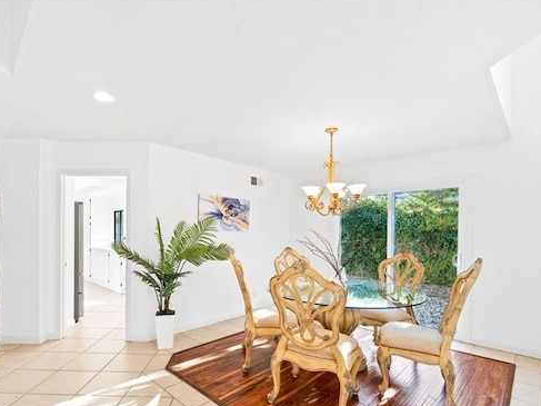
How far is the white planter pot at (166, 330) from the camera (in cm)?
318.4
